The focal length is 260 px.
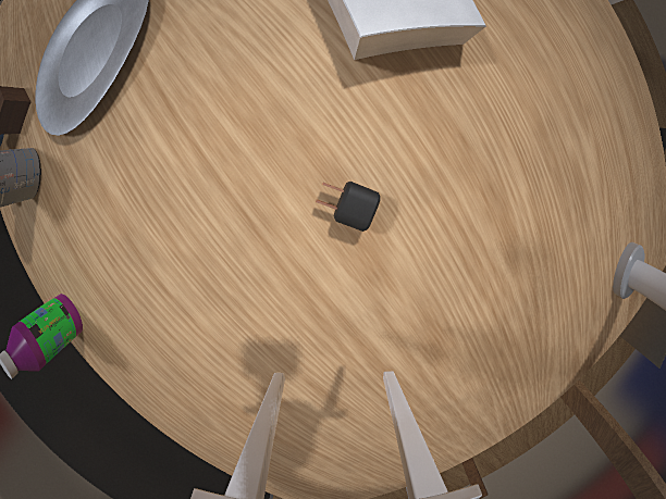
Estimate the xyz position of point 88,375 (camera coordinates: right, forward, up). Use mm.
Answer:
(-518, 331, -265)

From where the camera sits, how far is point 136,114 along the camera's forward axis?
16.0cm

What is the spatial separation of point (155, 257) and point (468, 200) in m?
0.277

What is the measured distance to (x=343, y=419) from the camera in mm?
264

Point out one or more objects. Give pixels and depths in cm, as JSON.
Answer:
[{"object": "plug", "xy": [355, 206], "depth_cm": 16.5}, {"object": "box", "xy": [397, 2], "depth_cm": 11.1}]

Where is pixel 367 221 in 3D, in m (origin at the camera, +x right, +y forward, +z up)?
(0.022, 0.168, 0.018)

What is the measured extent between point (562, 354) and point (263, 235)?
43.3cm

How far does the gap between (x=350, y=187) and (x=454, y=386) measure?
0.257 meters

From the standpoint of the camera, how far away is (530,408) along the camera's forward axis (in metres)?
0.294

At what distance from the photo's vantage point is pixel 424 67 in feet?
0.522

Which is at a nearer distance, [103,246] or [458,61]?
[458,61]

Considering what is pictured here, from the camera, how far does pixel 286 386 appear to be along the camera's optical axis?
0.802 ft

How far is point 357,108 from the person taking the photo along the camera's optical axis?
17.0cm

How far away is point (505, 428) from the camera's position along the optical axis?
0.306 meters

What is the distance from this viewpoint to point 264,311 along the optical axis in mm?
216

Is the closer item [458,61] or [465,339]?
[458,61]

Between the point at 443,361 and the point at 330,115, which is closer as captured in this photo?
the point at 330,115

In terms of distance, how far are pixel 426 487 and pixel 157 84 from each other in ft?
0.994
